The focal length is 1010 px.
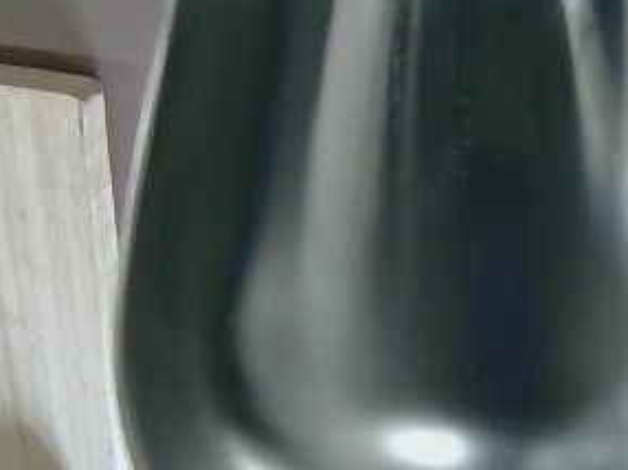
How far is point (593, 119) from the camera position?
135mm

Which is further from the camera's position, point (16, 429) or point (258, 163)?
point (16, 429)

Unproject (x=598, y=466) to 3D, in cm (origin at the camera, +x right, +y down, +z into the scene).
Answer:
(3.6, 2.9, 12.3)

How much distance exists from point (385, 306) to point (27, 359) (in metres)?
0.264

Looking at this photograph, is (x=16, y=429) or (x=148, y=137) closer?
(x=148, y=137)

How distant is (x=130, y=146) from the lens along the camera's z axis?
1.099 feet

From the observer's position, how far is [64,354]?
364 millimetres

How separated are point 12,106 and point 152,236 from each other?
0.195m

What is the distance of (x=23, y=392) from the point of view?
0.377m

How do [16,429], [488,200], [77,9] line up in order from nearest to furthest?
[488,200]
[77,9]
[16,429]

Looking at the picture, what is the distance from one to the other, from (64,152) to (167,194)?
0.629 feet

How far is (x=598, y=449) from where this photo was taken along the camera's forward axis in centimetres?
12.4

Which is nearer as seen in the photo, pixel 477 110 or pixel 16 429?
pixel 477 110

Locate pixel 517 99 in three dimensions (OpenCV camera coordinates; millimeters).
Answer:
(27, -18, 137)

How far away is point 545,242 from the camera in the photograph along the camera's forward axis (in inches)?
5.17

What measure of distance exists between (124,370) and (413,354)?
0.128 ft

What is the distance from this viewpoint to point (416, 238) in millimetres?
133

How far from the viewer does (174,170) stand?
141mm

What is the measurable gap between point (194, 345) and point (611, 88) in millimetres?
66

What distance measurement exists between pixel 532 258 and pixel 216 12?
56mm

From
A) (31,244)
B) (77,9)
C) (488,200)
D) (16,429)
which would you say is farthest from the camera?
(16,429)

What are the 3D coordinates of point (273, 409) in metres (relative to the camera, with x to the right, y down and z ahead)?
(-0.005, 0.023, 0.131)

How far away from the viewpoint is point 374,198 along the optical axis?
13.5cm
